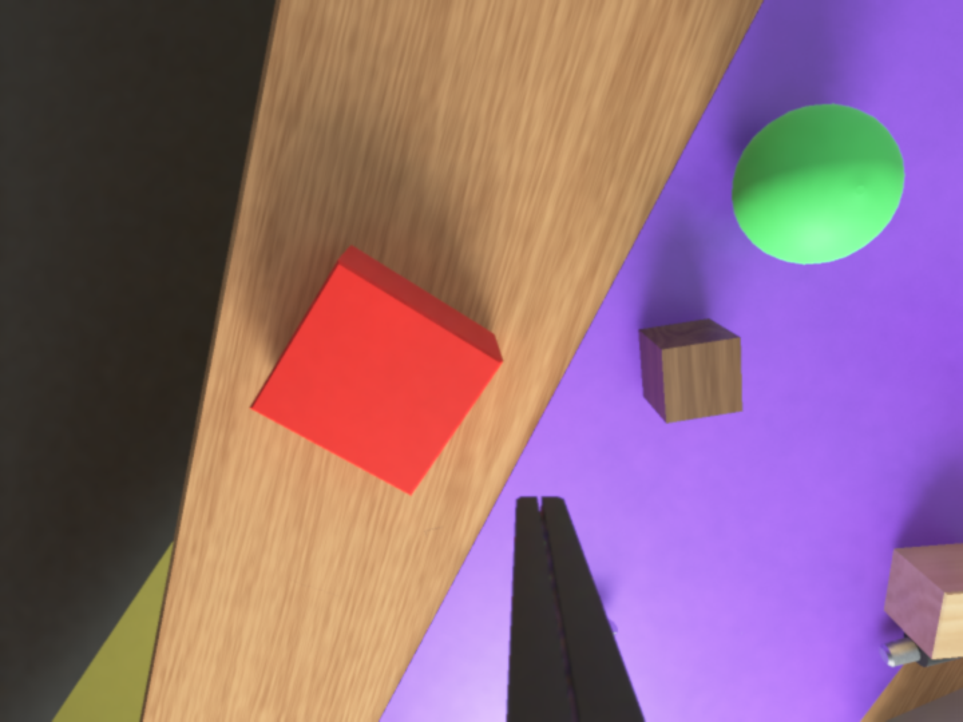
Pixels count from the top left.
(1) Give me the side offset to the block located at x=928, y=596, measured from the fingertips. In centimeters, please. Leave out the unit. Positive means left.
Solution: -16.5
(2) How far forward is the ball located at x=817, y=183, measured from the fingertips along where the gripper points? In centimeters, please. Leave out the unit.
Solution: 9.4
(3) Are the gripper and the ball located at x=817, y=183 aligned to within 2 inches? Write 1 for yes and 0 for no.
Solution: 0
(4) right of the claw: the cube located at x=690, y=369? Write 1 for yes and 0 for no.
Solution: 1
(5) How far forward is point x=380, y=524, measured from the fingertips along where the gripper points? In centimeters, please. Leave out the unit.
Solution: 12.6
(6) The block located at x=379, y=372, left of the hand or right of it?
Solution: left
